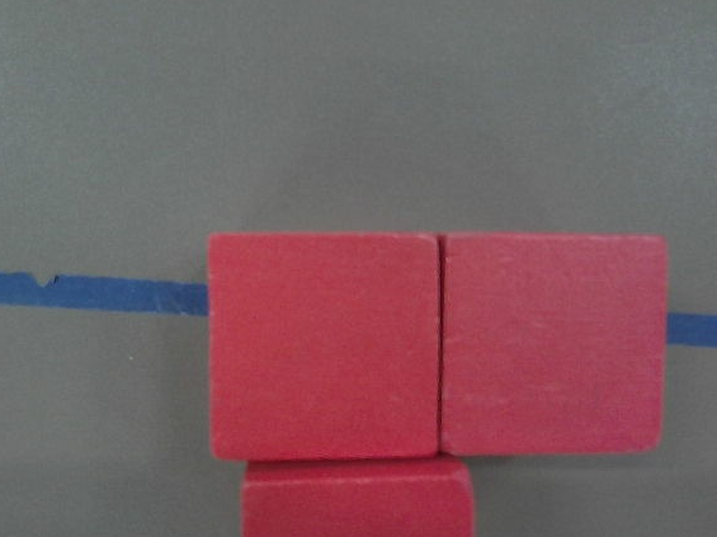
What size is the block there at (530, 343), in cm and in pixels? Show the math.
Actual size ≈ 5.1 cm
Edges: (445, 343), (664, 345)
Size in the image = √((664 - 445)² + (345 - 343)²) = 219 px
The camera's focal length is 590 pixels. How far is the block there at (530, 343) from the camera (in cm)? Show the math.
Distance = focal length · actual size / size in the image = 590 · 5.1 / 219 = 13.7 cm
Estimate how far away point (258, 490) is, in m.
0.128
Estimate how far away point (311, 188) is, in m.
0.177
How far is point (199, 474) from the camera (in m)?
0.179
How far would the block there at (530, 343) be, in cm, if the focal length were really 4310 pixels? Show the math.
Distance = focal length · actual size / size in the image = 4310 · 5.1 / 219 = 100.4 cm
